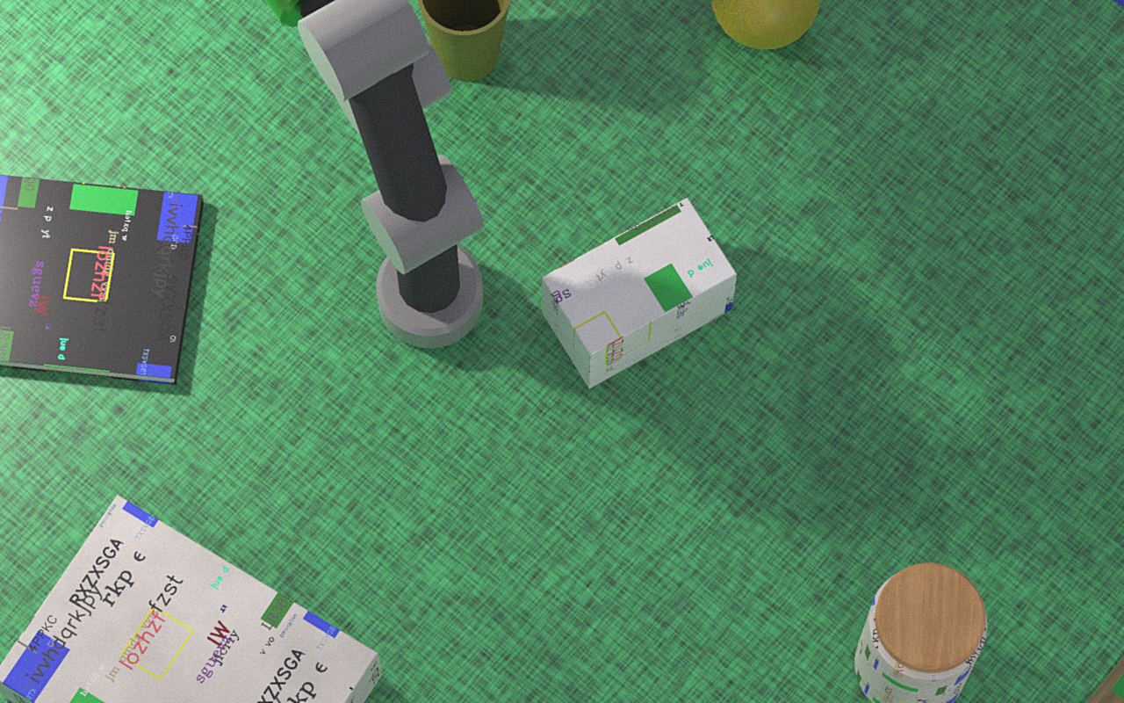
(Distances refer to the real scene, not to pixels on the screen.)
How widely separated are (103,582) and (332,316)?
0.888 ft

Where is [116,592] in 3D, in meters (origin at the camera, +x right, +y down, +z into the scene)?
(-0.307, 0.166, 2.352)

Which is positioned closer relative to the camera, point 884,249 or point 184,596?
point 184,596

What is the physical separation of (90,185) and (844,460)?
58.6cm

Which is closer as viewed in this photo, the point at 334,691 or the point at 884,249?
the point at 334,691

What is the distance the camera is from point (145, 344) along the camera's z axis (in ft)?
8.076

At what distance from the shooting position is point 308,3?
7.357 ft

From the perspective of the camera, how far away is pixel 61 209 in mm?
2496

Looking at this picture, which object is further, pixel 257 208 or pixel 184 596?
pixel 257 208

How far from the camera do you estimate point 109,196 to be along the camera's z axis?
249.9 cm

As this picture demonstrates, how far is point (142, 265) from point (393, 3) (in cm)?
41.4

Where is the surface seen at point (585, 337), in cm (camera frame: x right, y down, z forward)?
(1.6, -1.0, 240.1)

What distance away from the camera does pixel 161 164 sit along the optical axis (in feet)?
8.280

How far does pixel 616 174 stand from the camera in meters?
2.522

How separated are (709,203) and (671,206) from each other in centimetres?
8.7

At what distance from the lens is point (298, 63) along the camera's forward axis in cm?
255.1

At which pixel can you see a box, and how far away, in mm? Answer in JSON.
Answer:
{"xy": [638, 293], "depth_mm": 2412}

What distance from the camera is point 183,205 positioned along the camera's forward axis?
2497 millimetres
